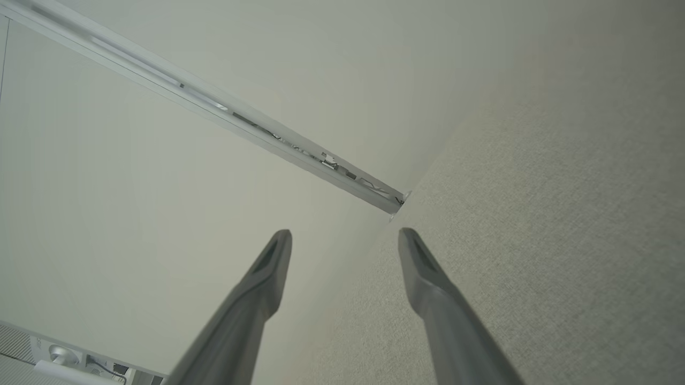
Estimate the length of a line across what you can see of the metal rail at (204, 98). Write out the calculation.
Real size ≈ 7.4 cm
Endpoints: (197, 112), (212, 85)
Size in the image = √((212 − 197)² + (112 − 85)²) = 31 px
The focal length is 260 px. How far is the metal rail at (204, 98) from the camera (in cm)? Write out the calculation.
Depth = focal length × real size / size in the image = 260 × 7.4 / 31 = 62.1 cm
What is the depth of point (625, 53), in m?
0.207
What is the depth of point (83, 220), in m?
0.710
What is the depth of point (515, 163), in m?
0.256
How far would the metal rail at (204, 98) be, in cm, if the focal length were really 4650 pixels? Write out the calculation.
Depth = focal length × real size / size in the image = 4650 × 7.4 / 31 = 1110.0 cm
